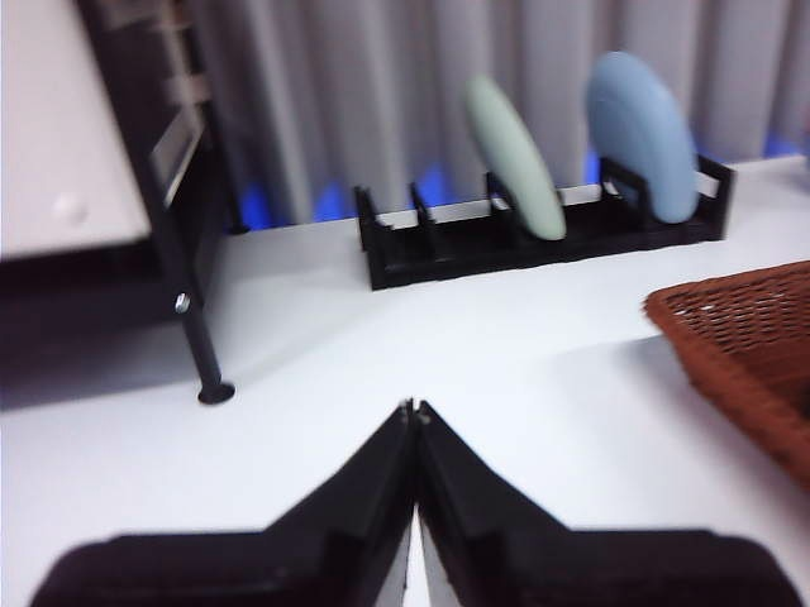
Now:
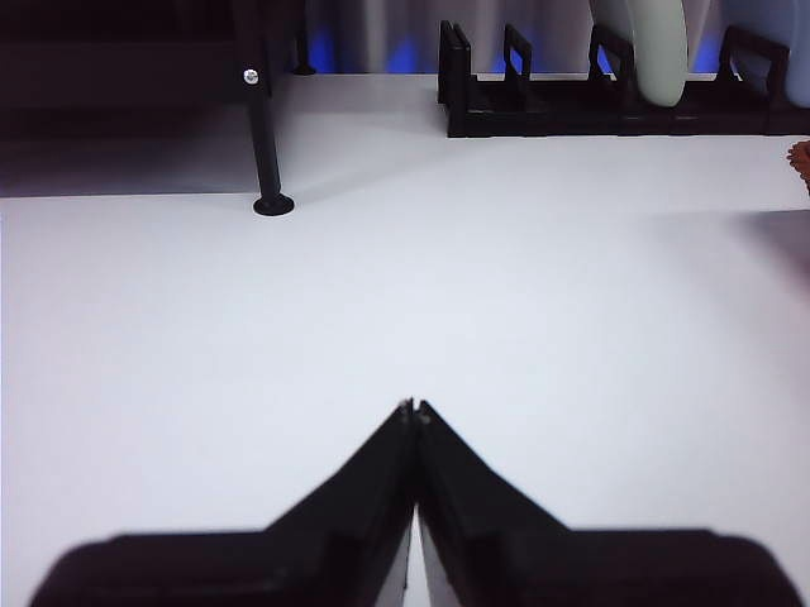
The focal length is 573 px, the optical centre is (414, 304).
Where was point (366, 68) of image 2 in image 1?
[296, 220]
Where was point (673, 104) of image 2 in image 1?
[559, 237]
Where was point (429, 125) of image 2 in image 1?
[354, 279]
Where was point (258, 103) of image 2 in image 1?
[192, 317]
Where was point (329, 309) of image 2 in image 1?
[270, 503]
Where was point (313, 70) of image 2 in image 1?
[247, 227]
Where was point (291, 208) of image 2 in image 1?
[233, 393]
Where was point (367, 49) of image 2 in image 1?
[294, 202]
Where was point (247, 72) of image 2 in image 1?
[177, 301]
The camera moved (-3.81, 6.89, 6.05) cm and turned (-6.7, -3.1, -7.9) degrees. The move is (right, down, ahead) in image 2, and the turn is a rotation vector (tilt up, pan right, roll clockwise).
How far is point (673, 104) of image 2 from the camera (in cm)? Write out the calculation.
In image 1: (559, 237)
Lens distortion: small
With the camera's turn undone = (559, 237) rotated by (6.7, 3.1, 7.9) degrees = (608, 190)
Disparity in y = 190 − 104 = 86 px
Pixels from centre = 190 − 304 = -114 px
Depth = (focal length × move down − pixels from centre × move ahead) ÷ disparity = (573 × 6.89 − (-114) × 6.05) ÷ 86 = (3947.97 − (-689.7)) ÷ 86 = 4637.67 ÷ 86 = 53.9 cm
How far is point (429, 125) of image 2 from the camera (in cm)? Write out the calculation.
In image 1: (354, 279)
Lens distortion: small
With the camera's turn undone = (354, 279) rotated by (6.7, 3.1, 7.9) degrees = (393, 206)
Disparity in y = 206 − 125 = 81 px
Pixels from centre = 206 − 304 = -98 px
Depth = (focal length × move down − pixels from centre × move ahead) ÷ disparity = (573 × 6.89 − (-98) × 6.05) ÷ 81 = (3947.97 − (-592.9)) ÷ 81 = 4540.87 ÷ 81 = 56.1 cm
